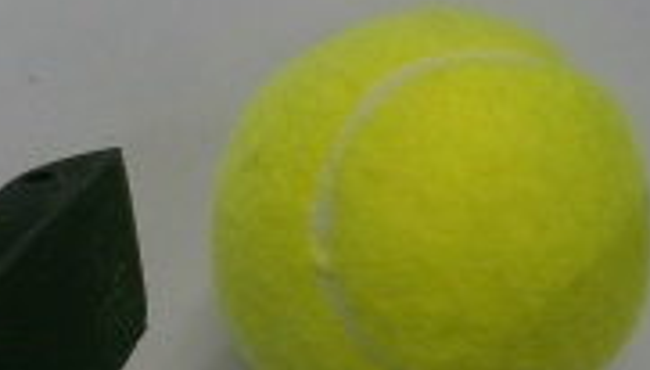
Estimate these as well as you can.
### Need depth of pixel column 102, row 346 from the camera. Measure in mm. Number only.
90

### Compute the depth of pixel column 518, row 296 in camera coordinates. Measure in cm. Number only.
9.0

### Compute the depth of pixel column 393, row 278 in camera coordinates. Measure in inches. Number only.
3.6

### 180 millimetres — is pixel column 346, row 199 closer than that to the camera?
Yes.

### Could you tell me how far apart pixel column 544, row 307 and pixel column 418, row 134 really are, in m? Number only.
0.026

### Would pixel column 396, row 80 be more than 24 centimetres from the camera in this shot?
No.

